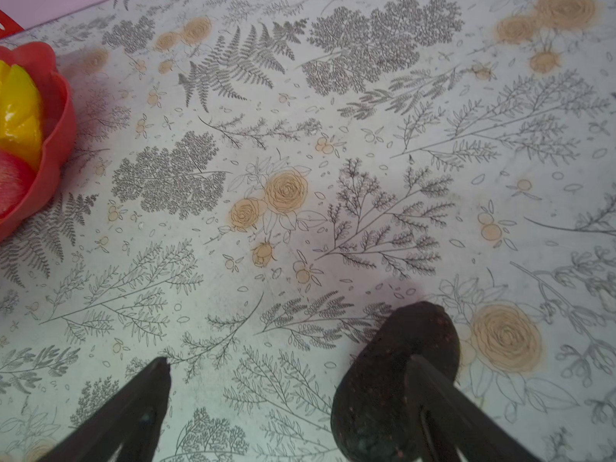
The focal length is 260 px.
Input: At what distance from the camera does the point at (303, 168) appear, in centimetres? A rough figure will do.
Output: roughly 23 cm
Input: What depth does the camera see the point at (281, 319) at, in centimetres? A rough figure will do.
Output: roughly 20 cm
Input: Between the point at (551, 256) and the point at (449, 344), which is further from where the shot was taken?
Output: the point at (551, 256)
